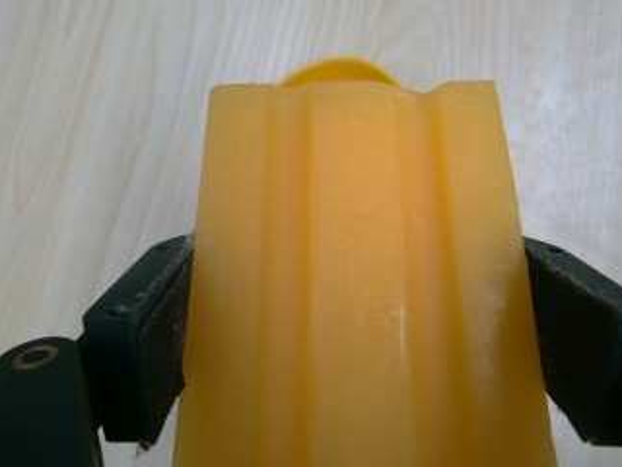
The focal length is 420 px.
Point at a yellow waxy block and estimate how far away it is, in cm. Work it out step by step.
Location: (362, 355)
Endpoints: (193, 274), (525, 274)
Apparent span = 525 - 193 = 332 px
Physical span: about 6.5 cm
Distance = focal length * physical span / apparent span = 420 * 6.5 / 332 = 8.2 cm
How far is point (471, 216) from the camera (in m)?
0.08
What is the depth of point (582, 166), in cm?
19.7
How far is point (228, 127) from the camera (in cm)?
9.0
